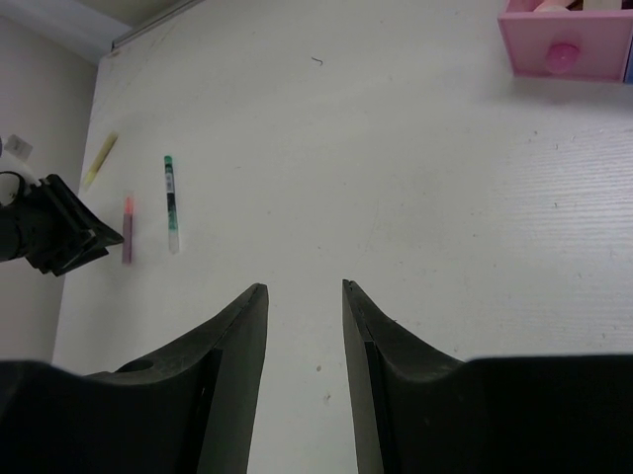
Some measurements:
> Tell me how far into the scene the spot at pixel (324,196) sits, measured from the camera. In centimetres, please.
39.4 centimetres, roughly.
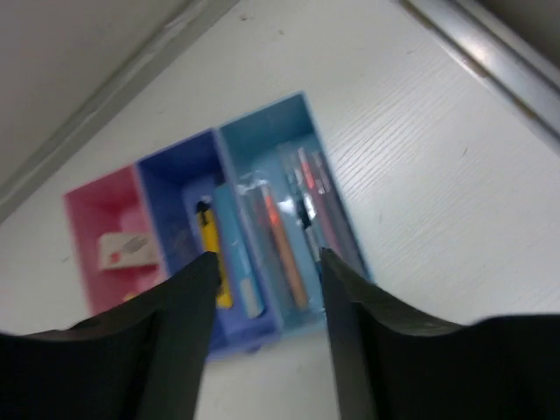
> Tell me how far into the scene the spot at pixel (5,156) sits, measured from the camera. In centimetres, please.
38.3 centimetres, roughly.
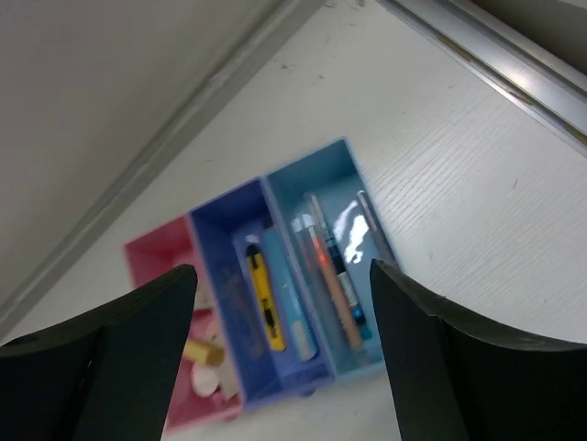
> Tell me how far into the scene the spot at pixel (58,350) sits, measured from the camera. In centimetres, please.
6.6 centimetres, roughly.
